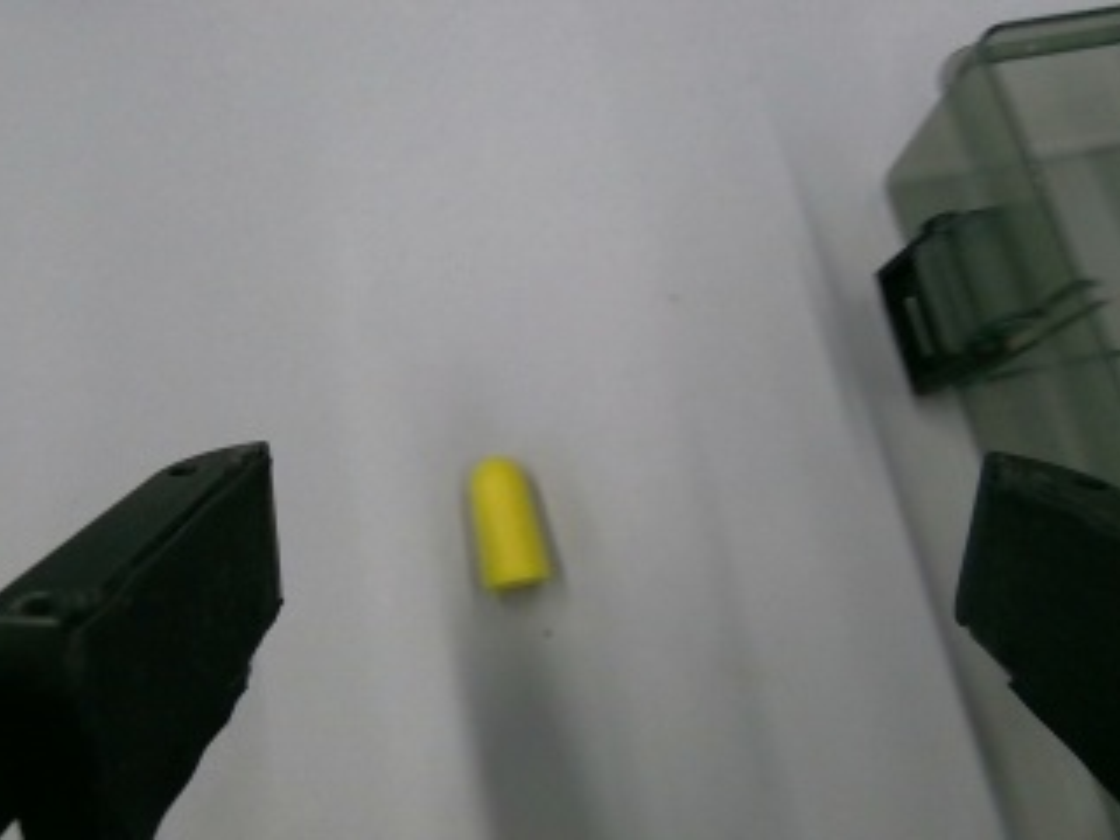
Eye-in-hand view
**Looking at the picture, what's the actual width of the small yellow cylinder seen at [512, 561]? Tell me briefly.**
About 0.012 metres.

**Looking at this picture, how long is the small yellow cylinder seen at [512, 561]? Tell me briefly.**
0.025 metres, roughly.

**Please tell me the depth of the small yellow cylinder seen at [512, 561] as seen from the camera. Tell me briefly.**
Somewhere near 0.135 metres.

